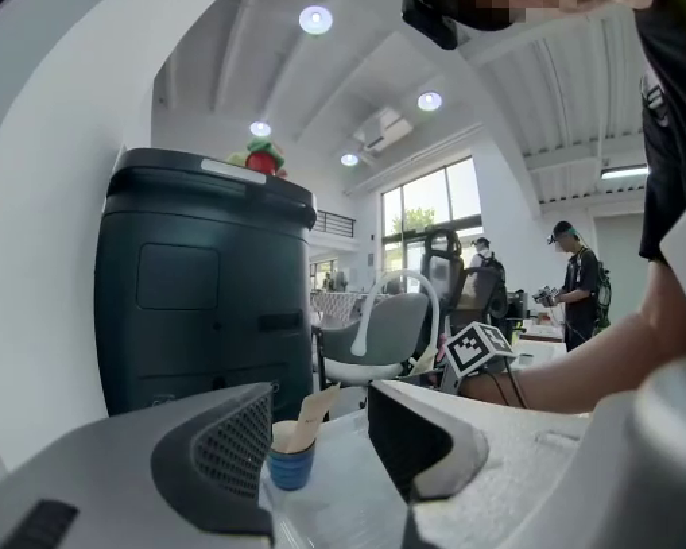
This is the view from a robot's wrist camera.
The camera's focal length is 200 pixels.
how far away is pixel 511,221 from the camera in this shot
Measure in centimetres. Answer: I'd estimate 360 cm.
Please give distance of pixel 511,221 from pixel 338,128. Measure in centimetres. Answer: About 503 cm apart.
Estimate the camera's range to pixel 400,193. Measure in centimetres. Answer: That's 642 cm.
Depth to pixel 338,128, please. Measure in centimetres. Answer: 522 cm from the camera.
What distance is pixel 310,193 from the camera at? Measure in centimetres. Answer: Maybe 47 cm.
Quick one: depth of pixel 345,181? Measure in centimetres. Answer: Approximately 699 cm.
